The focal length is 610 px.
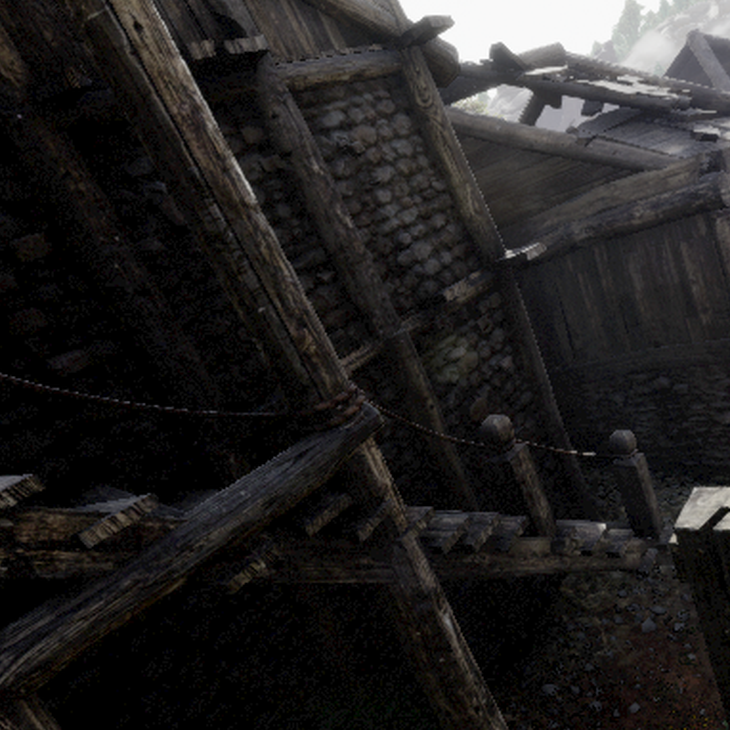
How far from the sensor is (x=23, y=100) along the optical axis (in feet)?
17.1

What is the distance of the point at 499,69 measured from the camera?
11.3m

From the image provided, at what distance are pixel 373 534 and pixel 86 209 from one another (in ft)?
11.5

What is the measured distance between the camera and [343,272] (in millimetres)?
6924

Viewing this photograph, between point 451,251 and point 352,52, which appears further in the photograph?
point 451,251

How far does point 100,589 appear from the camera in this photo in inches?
112

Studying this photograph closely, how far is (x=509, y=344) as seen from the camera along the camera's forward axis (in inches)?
343

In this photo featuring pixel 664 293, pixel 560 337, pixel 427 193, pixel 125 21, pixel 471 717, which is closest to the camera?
pixel 125 21

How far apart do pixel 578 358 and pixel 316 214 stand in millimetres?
6848

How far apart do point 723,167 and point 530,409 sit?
16.1ft

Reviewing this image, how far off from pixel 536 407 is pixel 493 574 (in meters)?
4.85

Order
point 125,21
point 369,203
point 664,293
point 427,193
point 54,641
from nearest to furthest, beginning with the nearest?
1. point 54,641
2. point 125,21
3. point 369,203
4. point 427,193
5. point 664,293

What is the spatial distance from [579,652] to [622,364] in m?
5.48

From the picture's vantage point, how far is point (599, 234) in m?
10.5

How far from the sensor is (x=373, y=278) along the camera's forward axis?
7.05 metres

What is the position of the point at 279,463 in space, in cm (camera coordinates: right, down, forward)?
(-48, 58, 357)

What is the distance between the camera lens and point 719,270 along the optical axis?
9.33m

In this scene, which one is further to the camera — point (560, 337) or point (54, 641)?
point (560, 337)

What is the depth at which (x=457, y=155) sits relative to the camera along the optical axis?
329 inches

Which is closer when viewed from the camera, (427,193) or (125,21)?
(125,21)

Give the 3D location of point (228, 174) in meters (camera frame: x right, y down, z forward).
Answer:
(-0.72, -1.02, 3.66)

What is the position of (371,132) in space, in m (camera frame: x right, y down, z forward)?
(0.14, -2.68, 7.67)

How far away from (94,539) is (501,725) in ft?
10.9
